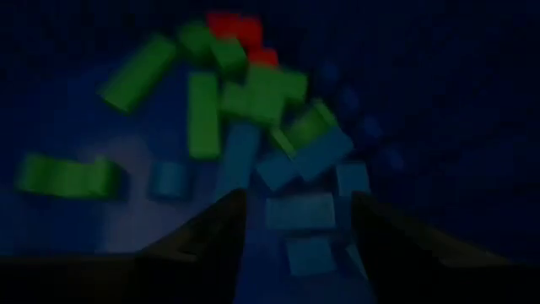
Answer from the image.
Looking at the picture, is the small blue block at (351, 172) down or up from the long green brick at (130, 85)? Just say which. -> down
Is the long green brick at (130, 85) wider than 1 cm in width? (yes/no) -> yes
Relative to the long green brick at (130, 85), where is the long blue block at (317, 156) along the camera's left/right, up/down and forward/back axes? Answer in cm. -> right 17.3, then down 6.7, then back 1.8
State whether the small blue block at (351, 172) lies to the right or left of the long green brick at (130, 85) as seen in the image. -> right
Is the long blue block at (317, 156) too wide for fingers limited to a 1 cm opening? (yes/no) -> yes
